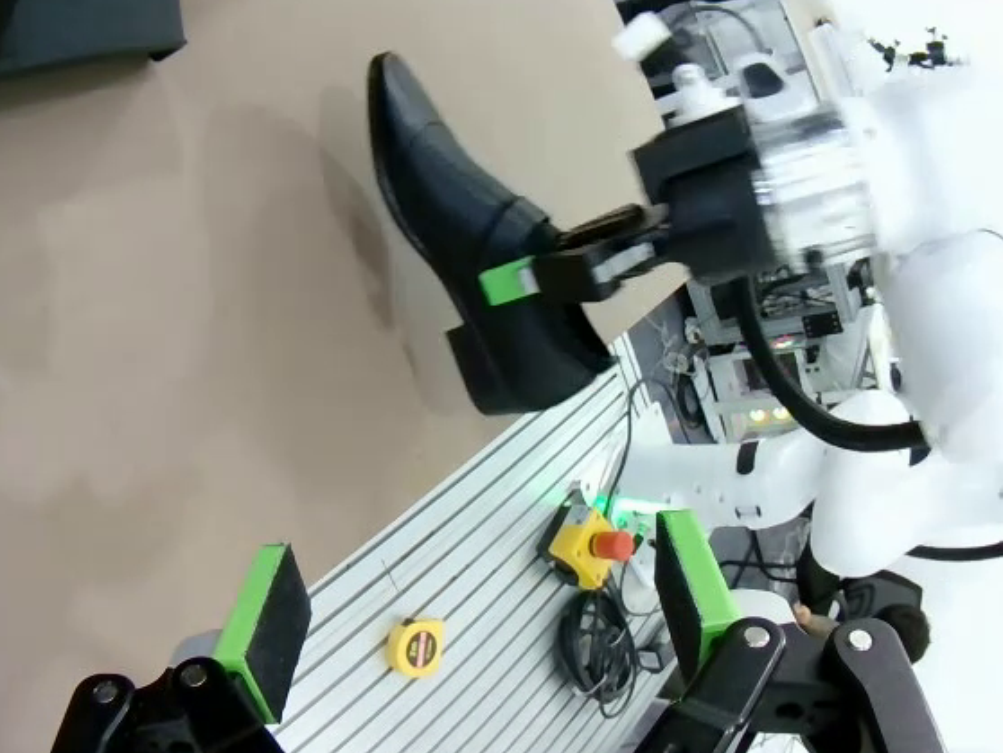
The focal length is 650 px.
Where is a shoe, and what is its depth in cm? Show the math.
Location: (529, 353)
Edges: (402, 59), (553, 403)
Size in the image = √((553 − 402)² + (403 − 59)²) = 376 px
Actual size ≈ 26.5 cm
Distance = focal length × actual size ÷ size in the image = 650 × 26.5 ÷ 376 = 45.8 cm
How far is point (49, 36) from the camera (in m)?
0.27
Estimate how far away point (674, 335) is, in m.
2.69
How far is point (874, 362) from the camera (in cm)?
220.3
